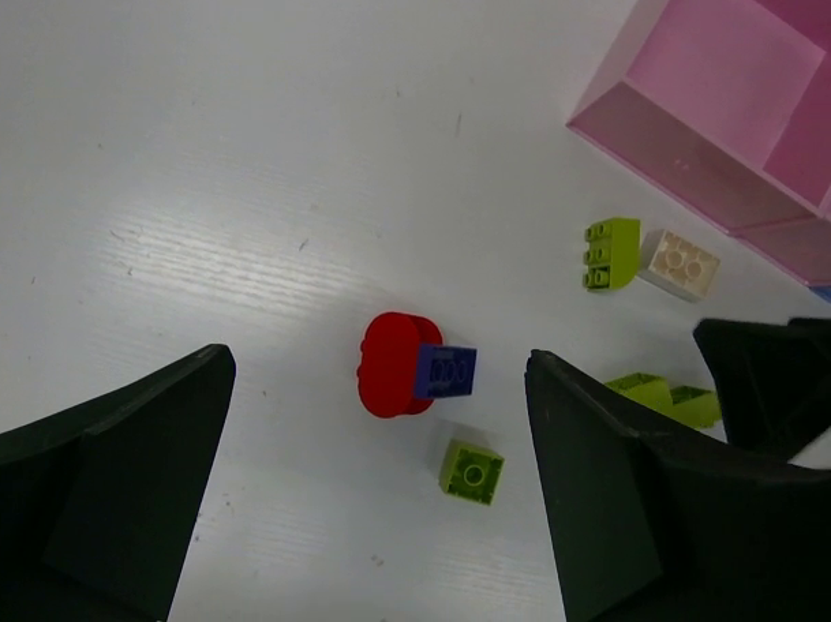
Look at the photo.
To start with the leftmost of the two items in the image, which should the arm pick up, the dark blue lego @ [444, 375] or the small lime-green lego @ [610, 259]? the dark blue lego
From the camera's view, which way, right or left, would the small lime-green lego @ [610, 259] need to slide to meet the gripper? left
